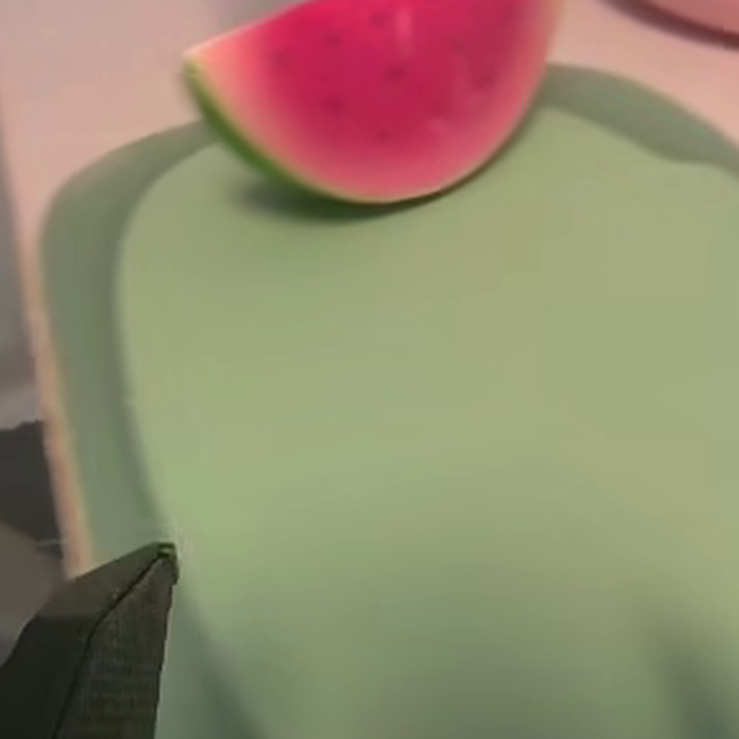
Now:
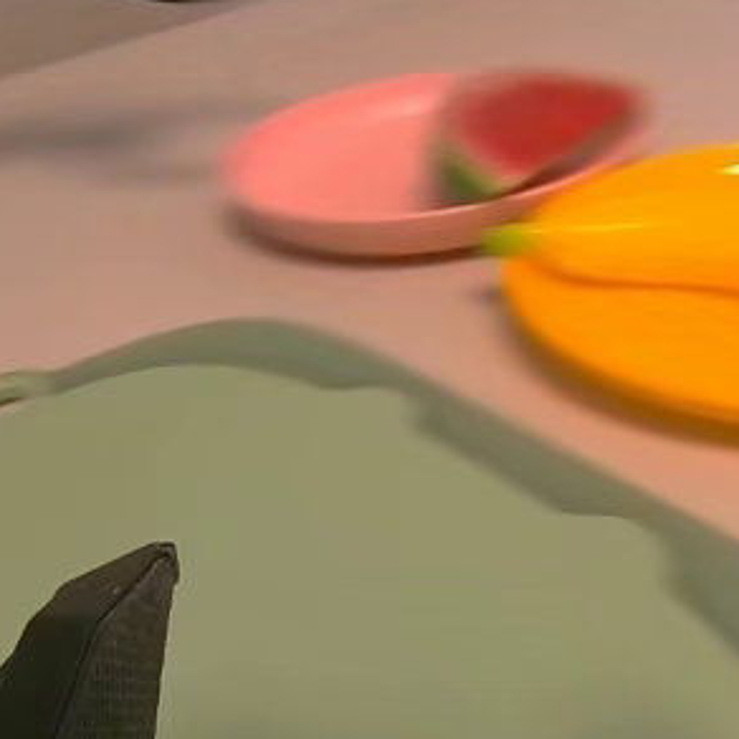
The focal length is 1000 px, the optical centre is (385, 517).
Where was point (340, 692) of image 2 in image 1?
[623, 450]
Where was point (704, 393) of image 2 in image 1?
out of view
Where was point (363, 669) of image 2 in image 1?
[650, 435]
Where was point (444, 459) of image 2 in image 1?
out of view
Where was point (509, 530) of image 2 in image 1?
out of view
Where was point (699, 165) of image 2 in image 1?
out of view
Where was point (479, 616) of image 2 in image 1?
out of view
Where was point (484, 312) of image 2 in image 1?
out of view
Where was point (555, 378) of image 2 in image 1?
out of view
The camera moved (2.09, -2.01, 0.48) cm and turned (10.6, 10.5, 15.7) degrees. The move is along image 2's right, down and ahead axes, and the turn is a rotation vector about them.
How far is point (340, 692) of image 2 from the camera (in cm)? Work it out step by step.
In image 1: (623, 450)
Lens distortion: small
Corrected for the turn = (623, 450) rotated by (-10.6, -10.5, -15.7) degrees = (436, 597)
Shift in x = 436 - 340 = 96 px
Pixels from centre = 436 - 385 = 51 px
Depth = (focal length × move right - pixels from centre × move ahead) / shift = (1000 × 2.09 - 51 × 0.48) / 96 = (2090 - 24.48) / 96 = 2065.52 / 96 = 21.5 cm
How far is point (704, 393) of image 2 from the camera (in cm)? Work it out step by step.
In image 1: out of view, so can't triangulate
Estimated depth ≈ 26.6 cm
